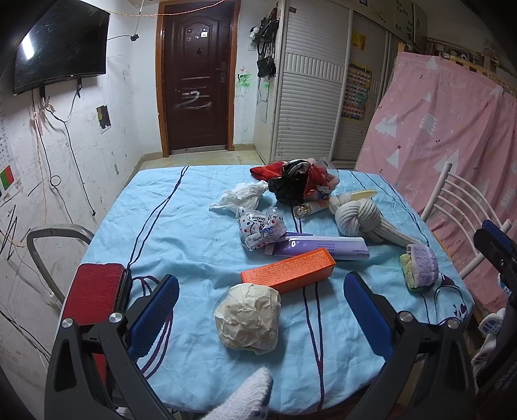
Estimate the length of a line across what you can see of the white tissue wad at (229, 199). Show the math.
Real size ≈ 8.1 cm
Edge pixels: (210, 204), (264, 192)
Size in the image = √((264 − 210)² + (204 − 192)²) = 55 px
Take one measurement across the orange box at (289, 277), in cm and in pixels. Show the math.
Real size ≈ 3.2 cm
Edge pixels: (284, 259), (294, 290)
Size in the image = √((294 − 284)² + (290 − 259)²) = 33 px
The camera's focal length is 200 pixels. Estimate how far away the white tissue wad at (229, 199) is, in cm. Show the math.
Distance = focal length × real size ÷ size in the image = 200 × 8.1 ÷ 55 = 29.5 cm
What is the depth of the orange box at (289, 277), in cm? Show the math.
Distance = focal length × real size ÷ size in the image = 200 × 3.2 ÷ 33 = 19.4 cm
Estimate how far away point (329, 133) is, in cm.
194.1
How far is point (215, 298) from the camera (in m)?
0.18
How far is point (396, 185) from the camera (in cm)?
124.8
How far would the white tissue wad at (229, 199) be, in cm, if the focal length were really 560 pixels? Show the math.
Distance = focal length × real size ÷ size in the image = 560 × 8.1 ÷ 55 = 82.5 cm
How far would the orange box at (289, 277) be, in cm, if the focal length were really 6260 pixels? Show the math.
Distance = focal length × real size ÷ size in the image = 6260 × 3.2 ÷ 33 = 607.0 cm
